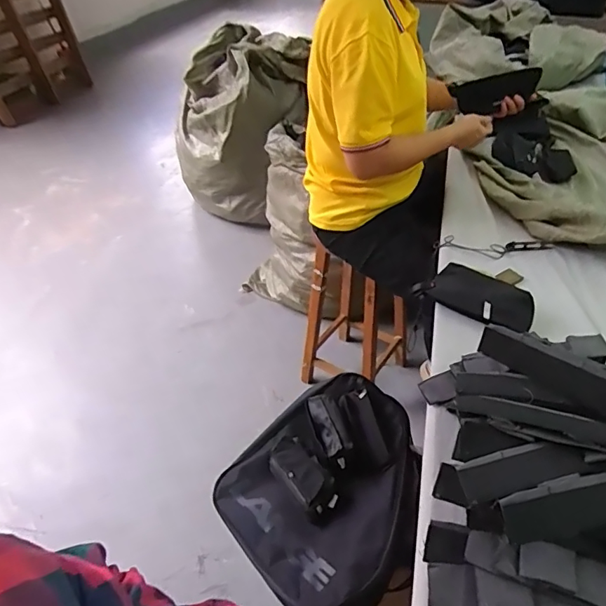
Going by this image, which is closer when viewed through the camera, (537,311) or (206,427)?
(537,311)

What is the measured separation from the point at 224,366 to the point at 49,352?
2.206 feet

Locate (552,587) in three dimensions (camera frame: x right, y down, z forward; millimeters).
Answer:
(234, 268, 403)

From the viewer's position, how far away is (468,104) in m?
1.099

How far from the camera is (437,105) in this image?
4.043ft

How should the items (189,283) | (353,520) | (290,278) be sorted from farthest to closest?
(189,283) > (290,278) > (353,520)

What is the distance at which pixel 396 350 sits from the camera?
5.324ft

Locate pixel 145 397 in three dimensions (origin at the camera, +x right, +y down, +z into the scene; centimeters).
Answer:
(-52.3, 32.5, 169.0)

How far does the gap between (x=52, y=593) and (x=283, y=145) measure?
1601 millimetres

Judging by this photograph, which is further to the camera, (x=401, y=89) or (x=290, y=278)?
(x=290, y=278)

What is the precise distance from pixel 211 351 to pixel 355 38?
119.8cm

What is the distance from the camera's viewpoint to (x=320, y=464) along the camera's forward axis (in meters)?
0.940

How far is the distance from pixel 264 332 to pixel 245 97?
3.498ft

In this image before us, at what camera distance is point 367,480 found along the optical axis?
0.924 m

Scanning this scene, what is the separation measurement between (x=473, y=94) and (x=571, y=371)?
80.2 centimetres

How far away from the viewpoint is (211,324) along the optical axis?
1.900 metres

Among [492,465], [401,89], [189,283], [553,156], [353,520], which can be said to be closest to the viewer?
[492,465]

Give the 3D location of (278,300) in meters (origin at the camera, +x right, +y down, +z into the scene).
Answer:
(-0.088, -0.005, 1.964)

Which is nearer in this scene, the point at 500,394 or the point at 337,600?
the point at 500,394

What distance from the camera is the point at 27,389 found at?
1785 millimetres

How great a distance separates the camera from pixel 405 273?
1170mm

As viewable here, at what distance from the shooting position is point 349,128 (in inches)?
38.08

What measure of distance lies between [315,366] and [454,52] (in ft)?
4.387
